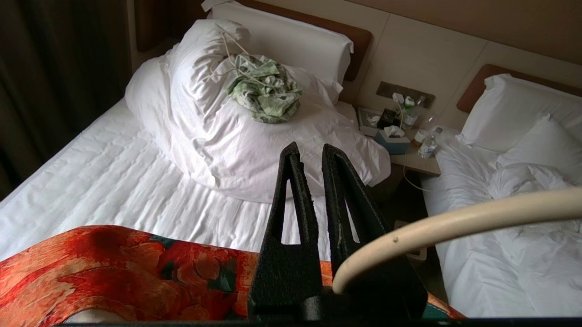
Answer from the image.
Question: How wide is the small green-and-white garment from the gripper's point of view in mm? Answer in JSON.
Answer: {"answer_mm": 294}

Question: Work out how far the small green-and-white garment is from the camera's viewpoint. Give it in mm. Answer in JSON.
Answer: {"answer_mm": 1000}

